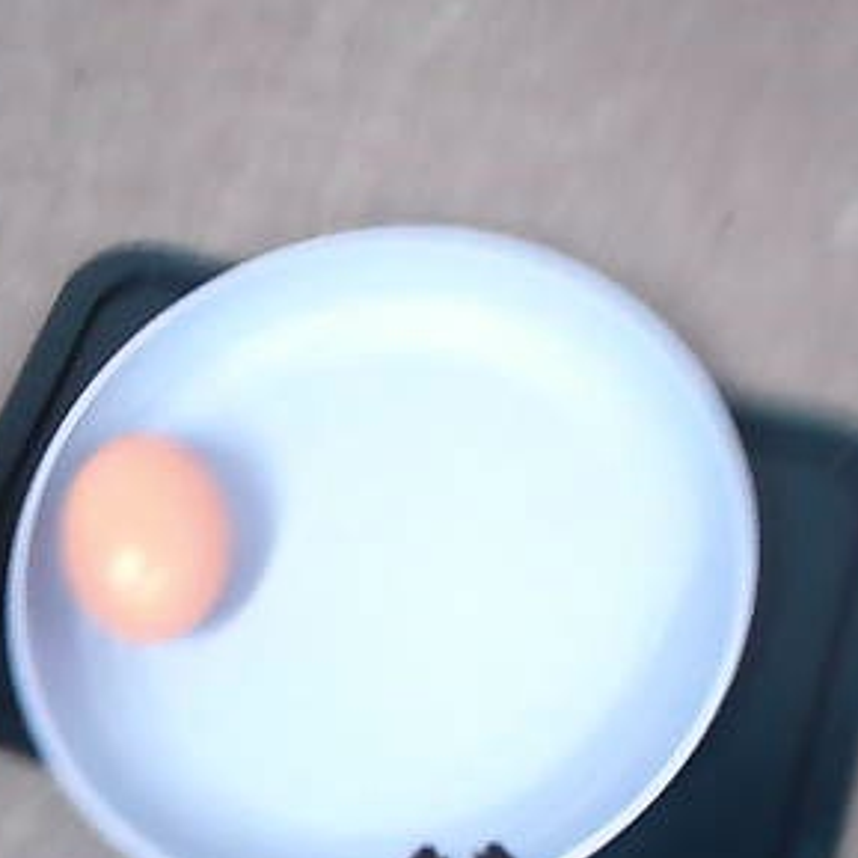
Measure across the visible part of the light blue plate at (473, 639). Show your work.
Physical span ≈ 19.8 cm
Edges: (8, 623), (756, 526)
Span in the image = √((756 - 8)² + (623 - 526)²) = 754 px
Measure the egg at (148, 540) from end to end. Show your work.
Physical span ≈ 5.5 cm
Edges: (148, 434), (148, 639)
Span in the image = 639 - 434 = 205 px
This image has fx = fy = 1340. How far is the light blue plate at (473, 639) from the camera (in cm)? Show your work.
Distance = focal length × physical span / span in the image = 1340 × 19.8 / 754 = 35.2 cm
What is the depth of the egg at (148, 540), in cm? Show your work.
Distance = focal length × physical span / span in the image = 1340 × 5.5 / 205 = 36.0 cm
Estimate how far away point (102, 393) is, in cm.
38.0
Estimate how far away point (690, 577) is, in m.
0.36
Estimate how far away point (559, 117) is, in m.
0.44
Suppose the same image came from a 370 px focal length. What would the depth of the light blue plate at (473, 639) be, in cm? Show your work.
Distance = focal length × physical span / span in the image = 370 × 19.8 / 754 = 9.7 cm
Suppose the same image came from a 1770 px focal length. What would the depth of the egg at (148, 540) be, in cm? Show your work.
Distance = focal length × physical span / span in the image = 1770 × 5.5 / 205 = 47.5 cm
